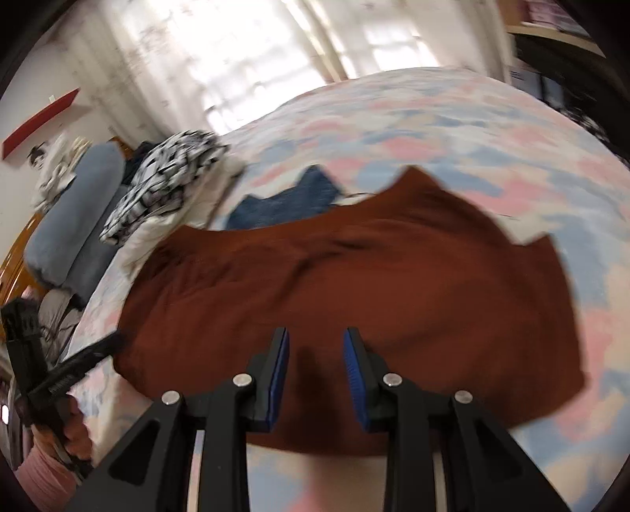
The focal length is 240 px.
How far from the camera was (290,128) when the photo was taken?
0.600m

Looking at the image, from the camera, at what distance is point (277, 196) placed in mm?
350

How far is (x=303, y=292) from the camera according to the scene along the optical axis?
0.659 ft

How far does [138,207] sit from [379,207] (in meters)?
0.412

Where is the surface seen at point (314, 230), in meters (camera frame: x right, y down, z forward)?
(-0.002, -0.043, 0.252)

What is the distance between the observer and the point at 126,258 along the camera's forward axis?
0.426 metres

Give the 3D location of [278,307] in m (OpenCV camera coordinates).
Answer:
(-0.031, 0.029, 0.196)

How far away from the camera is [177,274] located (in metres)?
0.311

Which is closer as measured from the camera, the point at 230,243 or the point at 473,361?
the point at 473,361

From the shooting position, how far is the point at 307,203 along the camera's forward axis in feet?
1.012

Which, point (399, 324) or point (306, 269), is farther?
point (306, 269)

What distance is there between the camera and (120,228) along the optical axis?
0.384m

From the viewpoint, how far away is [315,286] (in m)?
0.201

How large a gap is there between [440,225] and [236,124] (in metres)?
1.381

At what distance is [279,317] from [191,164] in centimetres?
37.2

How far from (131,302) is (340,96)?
0.853m

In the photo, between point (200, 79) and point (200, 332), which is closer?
point (200, 332)
